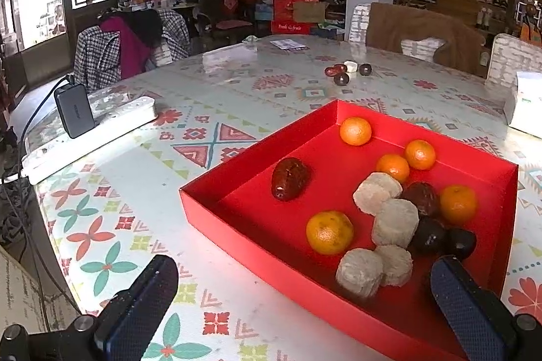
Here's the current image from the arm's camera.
The side of the image the tissue box at [525, 114] must move toward to reach the dark oval fruit at [291, 176] is the left.
The red tray at [231, 205] is placed, relative to the tissue box at [525, 114], to the left in this shot.
Pushing the red tray at [231, 205] to the tissue box at [525, 114] moves it, in depth from the camera, farther
